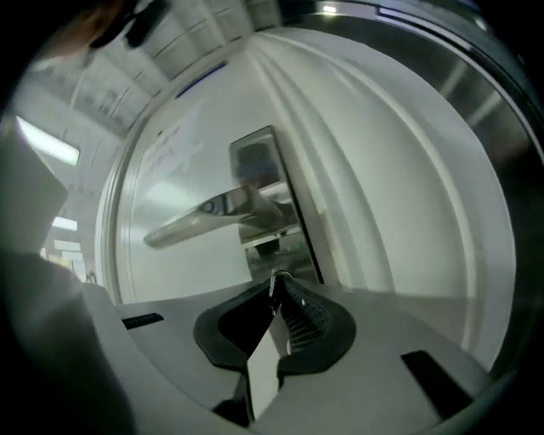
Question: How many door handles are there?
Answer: There is one door handle.

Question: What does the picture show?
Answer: A gripper faces a large white door with a metal handle on a shiny plate, in a room with bright ceiling lights.

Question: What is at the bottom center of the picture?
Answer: It is a black two-fingered gripper.

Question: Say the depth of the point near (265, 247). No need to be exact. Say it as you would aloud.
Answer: Thirteen centimetres.

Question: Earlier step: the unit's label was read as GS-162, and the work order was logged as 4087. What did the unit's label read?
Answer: GS-162

